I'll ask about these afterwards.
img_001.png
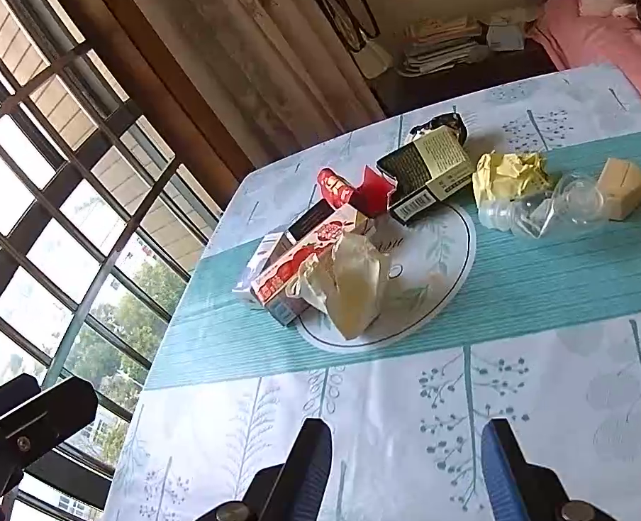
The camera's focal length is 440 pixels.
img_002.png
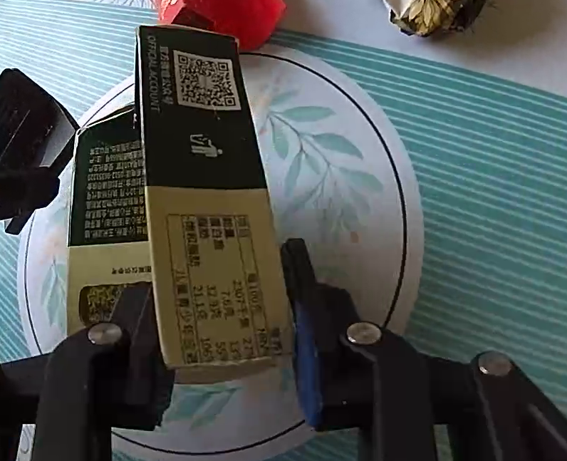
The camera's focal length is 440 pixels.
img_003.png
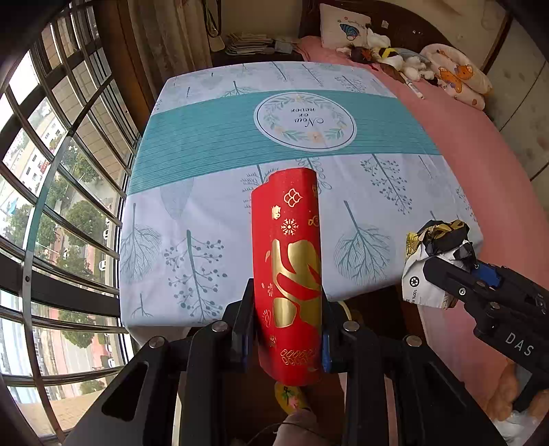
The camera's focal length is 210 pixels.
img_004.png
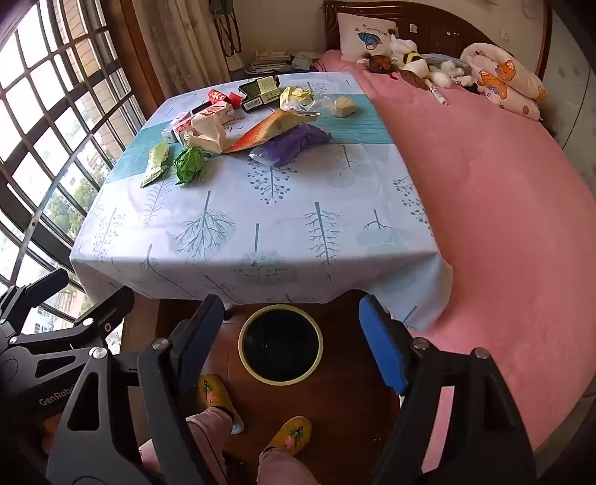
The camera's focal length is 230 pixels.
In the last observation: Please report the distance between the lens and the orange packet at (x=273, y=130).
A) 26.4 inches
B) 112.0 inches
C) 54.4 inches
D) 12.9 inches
D
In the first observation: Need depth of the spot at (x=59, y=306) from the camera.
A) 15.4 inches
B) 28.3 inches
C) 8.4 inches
B
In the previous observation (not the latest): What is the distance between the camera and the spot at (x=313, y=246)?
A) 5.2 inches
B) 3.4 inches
B
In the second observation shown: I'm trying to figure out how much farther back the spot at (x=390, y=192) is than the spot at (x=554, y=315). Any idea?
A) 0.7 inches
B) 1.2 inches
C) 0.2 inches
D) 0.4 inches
B
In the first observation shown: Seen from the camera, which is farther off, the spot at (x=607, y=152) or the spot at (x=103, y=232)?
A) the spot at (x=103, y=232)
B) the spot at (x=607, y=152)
A
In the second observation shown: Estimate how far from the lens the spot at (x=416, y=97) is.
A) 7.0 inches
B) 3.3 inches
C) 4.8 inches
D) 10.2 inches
A
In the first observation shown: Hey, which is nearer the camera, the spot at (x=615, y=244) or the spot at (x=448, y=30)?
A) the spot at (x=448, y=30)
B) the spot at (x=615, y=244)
B
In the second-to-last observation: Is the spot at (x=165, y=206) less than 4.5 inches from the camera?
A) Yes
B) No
B
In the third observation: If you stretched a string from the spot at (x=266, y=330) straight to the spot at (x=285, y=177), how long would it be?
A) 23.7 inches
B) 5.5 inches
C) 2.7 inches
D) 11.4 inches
C
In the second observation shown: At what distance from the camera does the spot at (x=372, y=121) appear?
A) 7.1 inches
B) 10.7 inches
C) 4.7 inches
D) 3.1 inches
A
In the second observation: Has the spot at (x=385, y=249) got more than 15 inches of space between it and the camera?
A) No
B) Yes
A
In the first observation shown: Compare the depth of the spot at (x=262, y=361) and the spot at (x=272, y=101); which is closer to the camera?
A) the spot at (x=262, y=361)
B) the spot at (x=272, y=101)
A
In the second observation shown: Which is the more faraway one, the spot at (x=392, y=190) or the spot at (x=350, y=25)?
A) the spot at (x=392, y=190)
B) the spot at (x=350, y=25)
B
